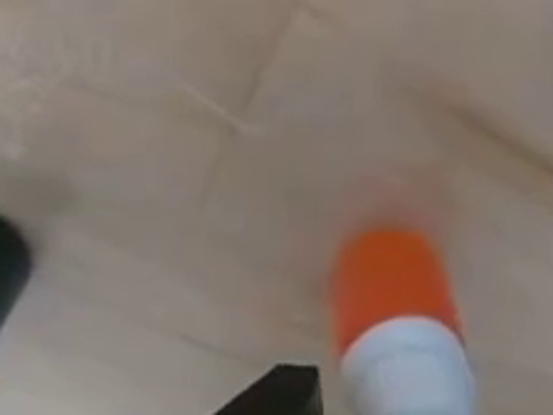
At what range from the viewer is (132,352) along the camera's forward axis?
142 millimetres

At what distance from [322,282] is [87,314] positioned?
0.131 ft

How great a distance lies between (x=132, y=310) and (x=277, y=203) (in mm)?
32

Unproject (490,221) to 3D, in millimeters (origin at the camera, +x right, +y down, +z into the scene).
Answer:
(35, 2, 129)

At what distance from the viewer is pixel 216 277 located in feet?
0.444

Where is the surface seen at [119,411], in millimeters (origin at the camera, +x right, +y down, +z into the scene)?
(-28, 37, 148)

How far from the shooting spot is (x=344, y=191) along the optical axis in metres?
0.127

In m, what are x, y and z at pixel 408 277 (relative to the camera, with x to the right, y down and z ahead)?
(0.020, 0.010, 0.118)

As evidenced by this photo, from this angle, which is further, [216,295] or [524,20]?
[216,295]

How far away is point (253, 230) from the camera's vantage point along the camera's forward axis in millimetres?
131

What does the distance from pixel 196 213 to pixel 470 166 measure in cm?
4.4

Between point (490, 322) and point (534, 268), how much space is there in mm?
13

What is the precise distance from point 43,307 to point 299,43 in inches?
2.45

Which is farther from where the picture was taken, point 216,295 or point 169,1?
point 216,295

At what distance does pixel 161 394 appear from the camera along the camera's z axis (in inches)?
5.75

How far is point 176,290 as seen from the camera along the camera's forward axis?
136mm

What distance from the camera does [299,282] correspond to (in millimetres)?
135

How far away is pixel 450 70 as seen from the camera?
11.7 cm

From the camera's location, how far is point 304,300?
0.448ft

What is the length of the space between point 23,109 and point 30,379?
0.050 meters
